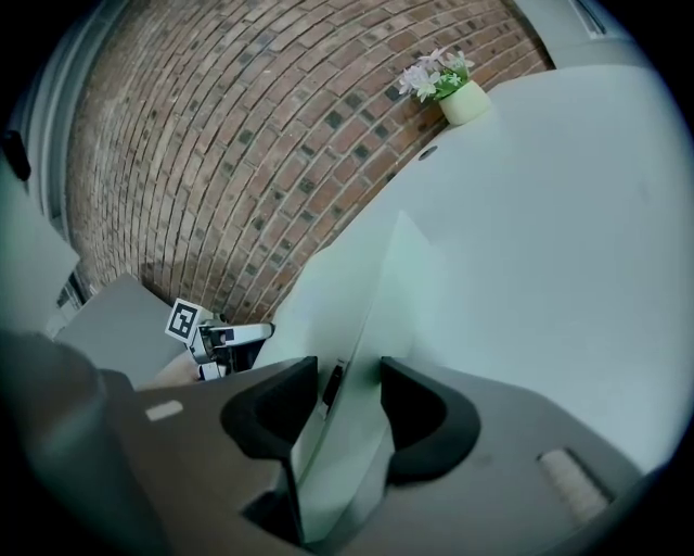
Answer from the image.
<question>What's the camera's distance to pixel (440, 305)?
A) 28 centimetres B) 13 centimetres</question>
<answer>B)</answer>
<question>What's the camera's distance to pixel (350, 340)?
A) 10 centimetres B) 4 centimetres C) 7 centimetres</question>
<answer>A)</answer>
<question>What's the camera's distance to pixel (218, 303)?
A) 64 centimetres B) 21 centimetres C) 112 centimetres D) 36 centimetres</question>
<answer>A)</answer>
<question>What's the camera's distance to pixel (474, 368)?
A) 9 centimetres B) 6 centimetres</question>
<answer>A)</answer>
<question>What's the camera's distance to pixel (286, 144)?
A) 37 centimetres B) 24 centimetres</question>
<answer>A)</answer>
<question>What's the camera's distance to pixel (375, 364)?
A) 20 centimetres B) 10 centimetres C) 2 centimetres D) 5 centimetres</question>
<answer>B)</answer>
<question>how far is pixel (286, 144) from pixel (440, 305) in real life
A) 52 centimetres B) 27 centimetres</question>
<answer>A)</answer>
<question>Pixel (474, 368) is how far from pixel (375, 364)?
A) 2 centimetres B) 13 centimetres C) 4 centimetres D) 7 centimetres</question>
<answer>D)</answer>
